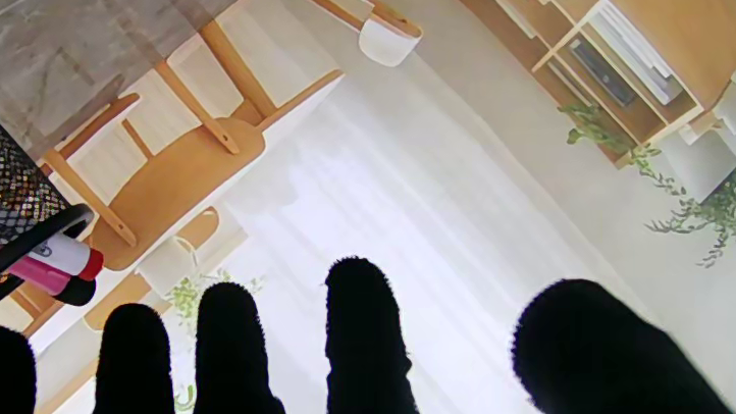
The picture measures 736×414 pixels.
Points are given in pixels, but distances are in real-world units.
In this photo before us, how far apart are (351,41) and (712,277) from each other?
384 millimetres

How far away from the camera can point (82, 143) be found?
17.59 inches

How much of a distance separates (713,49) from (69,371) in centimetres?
66.9

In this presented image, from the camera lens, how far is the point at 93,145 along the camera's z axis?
0.450 meters

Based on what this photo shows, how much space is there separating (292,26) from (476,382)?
348 mm

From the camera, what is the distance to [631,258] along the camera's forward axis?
1.747 ft

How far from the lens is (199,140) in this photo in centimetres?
46.6

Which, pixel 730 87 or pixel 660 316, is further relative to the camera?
pixel 730 87

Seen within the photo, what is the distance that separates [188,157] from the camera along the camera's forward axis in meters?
0.460

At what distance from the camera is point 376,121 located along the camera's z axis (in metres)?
0.505

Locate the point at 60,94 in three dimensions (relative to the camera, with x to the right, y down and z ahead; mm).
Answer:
(-210, -79, 358)

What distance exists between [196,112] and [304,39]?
0.118 metres

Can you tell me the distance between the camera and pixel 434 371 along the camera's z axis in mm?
467

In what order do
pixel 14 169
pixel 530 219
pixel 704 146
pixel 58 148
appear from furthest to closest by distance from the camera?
pixel 704 146 > pixel 530 219 > pixel 58 148 > pixel 14 169

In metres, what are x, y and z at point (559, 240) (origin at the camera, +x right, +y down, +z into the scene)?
(0.160, 0.030, 0.518)

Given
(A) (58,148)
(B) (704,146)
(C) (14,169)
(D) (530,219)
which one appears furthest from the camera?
(B) (704,146)

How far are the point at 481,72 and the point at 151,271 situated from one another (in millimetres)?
341

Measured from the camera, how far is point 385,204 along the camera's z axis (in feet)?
1.603

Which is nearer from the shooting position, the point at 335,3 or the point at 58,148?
the point at 58,148

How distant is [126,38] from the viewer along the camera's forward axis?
14.52 inches

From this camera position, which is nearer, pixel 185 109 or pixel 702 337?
pixel 185 109

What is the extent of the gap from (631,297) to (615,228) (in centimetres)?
6.0

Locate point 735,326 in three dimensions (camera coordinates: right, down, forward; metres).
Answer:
(0.319, 0.108, 0.551)
